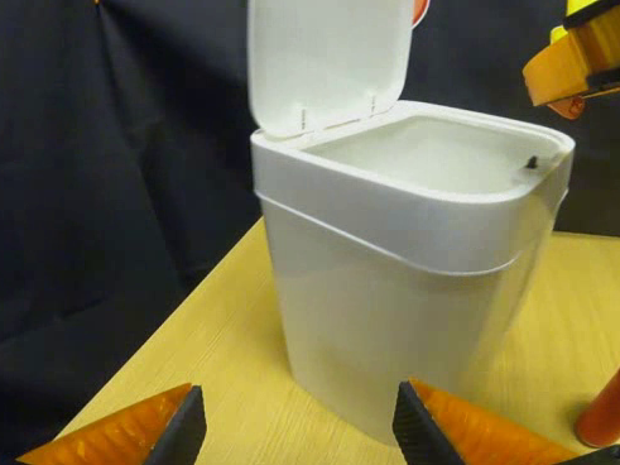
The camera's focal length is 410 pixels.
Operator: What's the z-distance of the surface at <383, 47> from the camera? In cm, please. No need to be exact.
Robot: 32 cm.
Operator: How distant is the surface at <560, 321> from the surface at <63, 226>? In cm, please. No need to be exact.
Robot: 81 cm.
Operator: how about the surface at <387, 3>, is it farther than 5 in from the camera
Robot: Yep.
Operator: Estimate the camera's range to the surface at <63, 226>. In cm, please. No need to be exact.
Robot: 63 cm.
